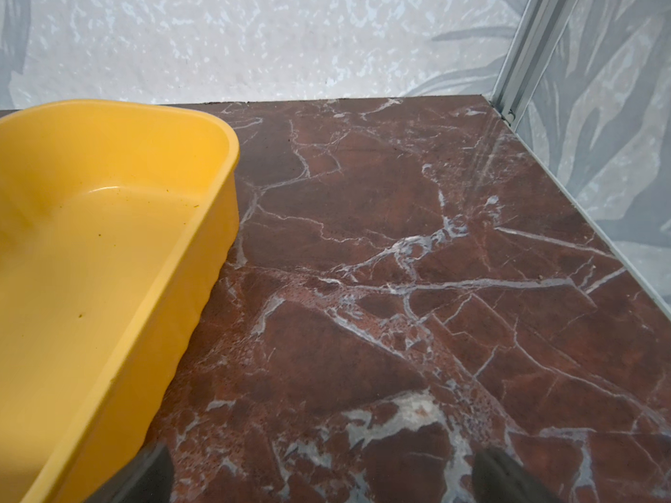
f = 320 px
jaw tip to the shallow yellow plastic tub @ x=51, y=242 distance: 238 millimeters
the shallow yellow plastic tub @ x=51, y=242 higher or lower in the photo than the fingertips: higher
